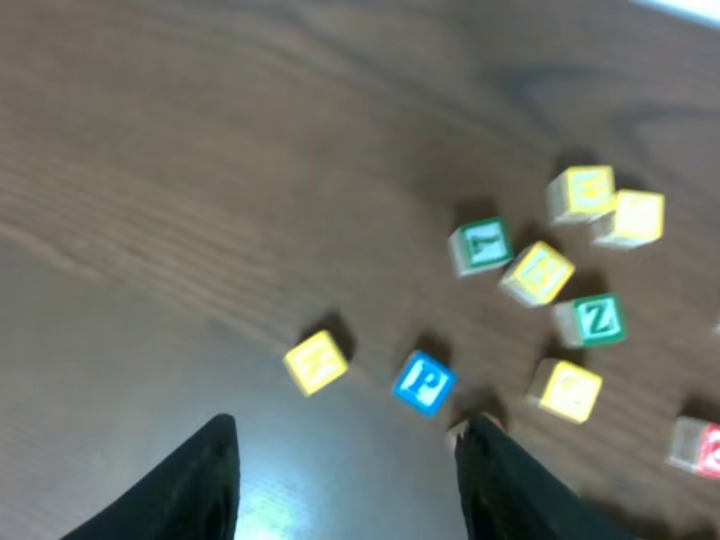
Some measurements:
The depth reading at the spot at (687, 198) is thirty-six centimetres.
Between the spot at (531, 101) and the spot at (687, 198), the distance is thirteen centimetres.
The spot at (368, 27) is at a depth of thirty-eight centimetres.
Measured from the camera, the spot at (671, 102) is thirty-seven centimetres away.
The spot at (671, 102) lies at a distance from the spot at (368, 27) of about twenty-three centimetres.
